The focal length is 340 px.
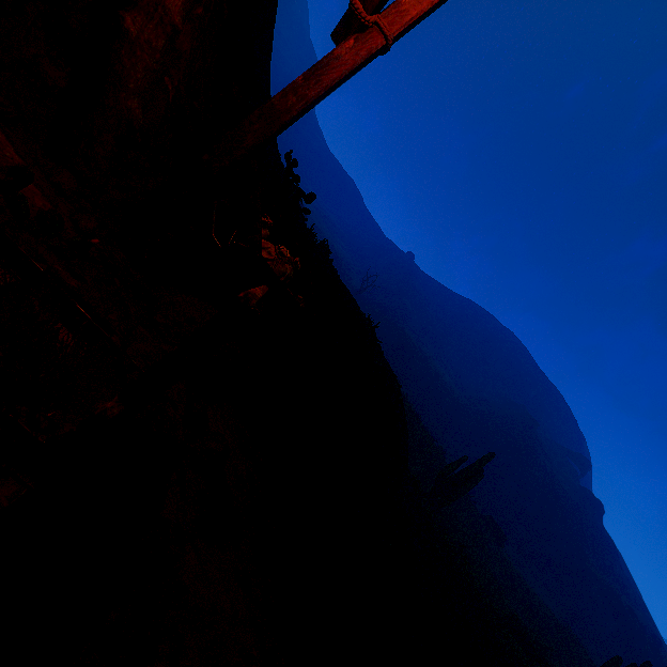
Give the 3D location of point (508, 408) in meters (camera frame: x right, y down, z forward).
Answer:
(31.12, 13.46, 60.51)

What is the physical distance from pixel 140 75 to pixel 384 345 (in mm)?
51401

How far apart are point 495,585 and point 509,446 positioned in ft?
109

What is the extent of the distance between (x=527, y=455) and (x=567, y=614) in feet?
64.5

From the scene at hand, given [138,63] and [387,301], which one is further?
[387,301]

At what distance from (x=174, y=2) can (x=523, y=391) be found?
281ft

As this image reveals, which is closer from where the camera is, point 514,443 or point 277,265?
point 277,265

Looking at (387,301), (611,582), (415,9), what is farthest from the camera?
(387,301)

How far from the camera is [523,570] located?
3415 centimetres

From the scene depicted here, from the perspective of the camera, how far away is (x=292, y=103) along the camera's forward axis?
3373 millimetres

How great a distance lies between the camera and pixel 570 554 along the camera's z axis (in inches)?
1563

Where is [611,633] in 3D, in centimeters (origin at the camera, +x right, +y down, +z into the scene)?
(2735, 2944, 3327)

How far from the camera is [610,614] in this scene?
34582 mm

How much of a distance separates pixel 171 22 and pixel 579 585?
172ft

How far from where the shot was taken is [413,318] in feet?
230

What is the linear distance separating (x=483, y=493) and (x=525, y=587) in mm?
15803

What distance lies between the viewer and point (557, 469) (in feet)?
179

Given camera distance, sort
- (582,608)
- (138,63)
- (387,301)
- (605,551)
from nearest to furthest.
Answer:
(138,63) → (582,608) → (605,551) → (387,301)

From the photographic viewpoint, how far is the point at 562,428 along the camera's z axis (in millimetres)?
74981

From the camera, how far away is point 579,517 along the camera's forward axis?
46.2 meters

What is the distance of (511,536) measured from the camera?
124 feet

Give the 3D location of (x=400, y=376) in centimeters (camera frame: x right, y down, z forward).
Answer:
(937, 609, 4752)

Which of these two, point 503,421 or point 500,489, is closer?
point 500,489
